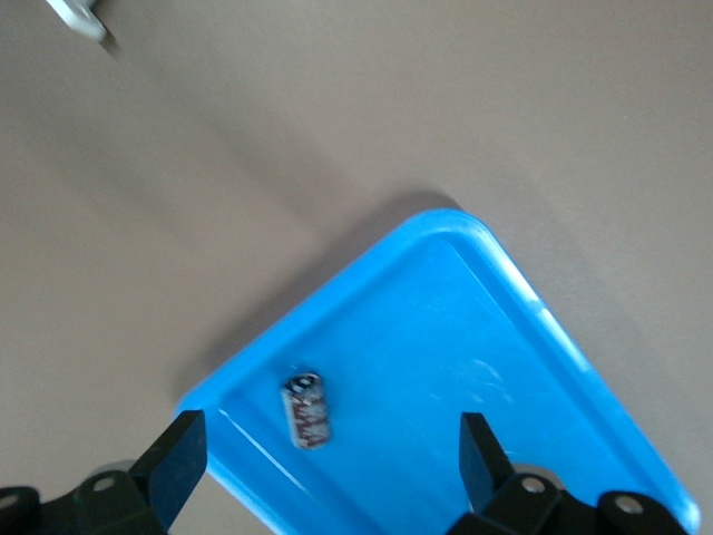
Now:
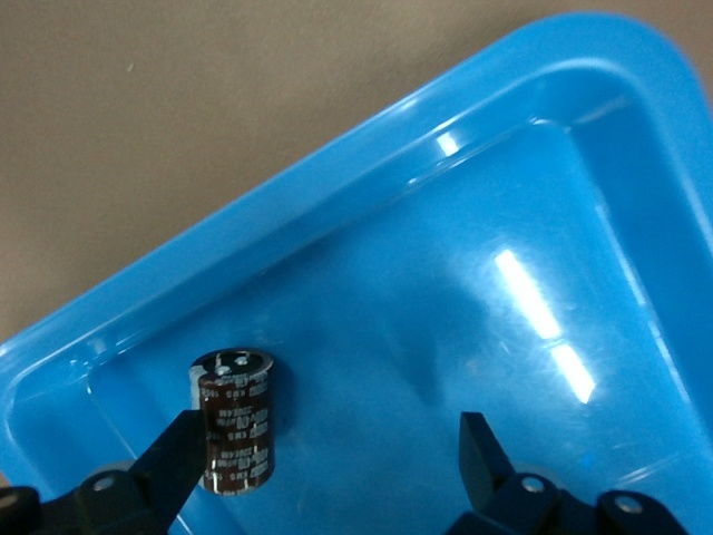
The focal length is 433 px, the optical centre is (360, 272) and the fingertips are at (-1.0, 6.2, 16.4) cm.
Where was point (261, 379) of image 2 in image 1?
[318, 390]
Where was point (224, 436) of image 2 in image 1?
[305, 420]
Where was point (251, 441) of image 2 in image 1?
[319, 421]
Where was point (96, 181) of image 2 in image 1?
[207, 304]
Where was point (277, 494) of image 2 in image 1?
[336, 446]
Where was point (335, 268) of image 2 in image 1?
[344, 328]
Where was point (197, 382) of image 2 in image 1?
[285, 396]
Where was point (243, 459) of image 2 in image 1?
[316, 430]
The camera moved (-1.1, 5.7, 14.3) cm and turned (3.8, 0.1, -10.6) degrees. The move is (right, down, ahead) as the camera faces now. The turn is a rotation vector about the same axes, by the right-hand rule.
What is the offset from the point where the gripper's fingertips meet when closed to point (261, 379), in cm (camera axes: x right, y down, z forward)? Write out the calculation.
Same point in image 1: (318, 390)
Lens distortion: small
With the camera's turn undone = (318, 390) rotated by (-3.8, -0.1, 10.6) degrees = (292, 411)
Parallax in y = 411 - 379 = 32 px
Pixels from centre = 411 - 272 = 139 px
Depth = (focal length * move down - pixels from centre * move ahead) / parallax = (433 * 5.7 - 139 * 14.3) / 32 = (2468.1 - 1987.7) / 32 = 480.4 / 32 = 15.0 cm
Right of the camera = (x - centre x) * depth / focal length = (261 - 360) * 15.0 / 433 = -3.4 cm
Down from the camera = (y - centre y) * depth / focal length = (379 - 272) * 15.0 / 433 = 3.7 cm
From the fingertips = (right, down, depth) - fingertips = (-3.4, 3.7, 15.0) - (-1.0, 6.2, 16.4) = (-2.4, -2.5, -1.4) cm
If I closed now, would that point be between the fingertips? no
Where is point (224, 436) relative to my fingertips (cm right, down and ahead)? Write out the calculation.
Same point in image 1: (305, 420)
Lens distortion: small
With the camera's turn undone = (305, 420) rotated by (-3.8, -0.1, 10.6) degrees = (273, 440)
Parallax in x = 273 - 224 = 49 px
Pixels from centre = 273 - 360 = -87 px
Depth = (focal length * move right - pixels from centre * move ahead) / parallax = (433 * (-1.1) - (-87) * 14.3) / 49 = (-476.3 - (-1244.1)) / 49 = 767.8 / 49 = 15.7 cm
Right of the camera = (x - centre x) * depth / focal length = (224 - 360) * 15.7 / 433 = -4.9 cm
Down from the camera = (y - centre y) * depth / focal length = (436 - 272) * 15.7 / 433 = 5.9 cm
From the fingertips = (right, down, depth) - fingertips = (-4.9, 5.9, 15.7) - (-1.0, 6.2, 16.4) = (-3.9, -0.3, -0.7) cm
If I closed now, would that point be between the fingertips? maybe
